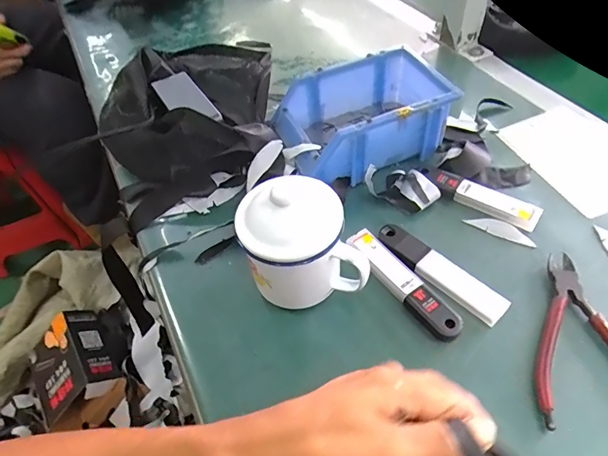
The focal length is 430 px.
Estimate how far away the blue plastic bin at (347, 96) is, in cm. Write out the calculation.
Opposite edges: (285, 146), (454, 84)
Physical span ~ 20.2 cm
Span in the image = sqrt((454 - 285)**2 + (146 - 84)**2) = 180 px
Depth = focal length * physical span / span in the image = 430 * 20.2 / 180 = 48.3 cm
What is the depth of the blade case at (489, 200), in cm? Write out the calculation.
Opposite edges: (420, 169), (539, 220)
Physical span ~ 13.2 cm
Span in the image = sqrt((539 - 420)**2 + (220 - 169)**2) = 129 px
Depth = focal length * physical span / span in the image = 430 * 13.2 / 129 = 44.0 cm
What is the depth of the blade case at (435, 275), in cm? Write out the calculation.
Opposite edges: (380, 228), (502, 316)
Physical span ~ 13.5 cm
Span in the image = sqrt((502 - 380)**2 + (316 - 228)**2) = 150 px
Depth = focal length * physical span / span in the image = 430 * 13.5 / 150 = 38.7 cm
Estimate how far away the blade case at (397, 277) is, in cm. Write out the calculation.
Opposite edges: (355, 234), (457, 336)
Physical span ~ 13.0 cm
Span in the image = sqrt((457 - 355)**2 + (336 - 234)**2) = 144 px
Depth = focal length * physical span / span in the image = 430 * 13.0 / 144 = 38.8 cm
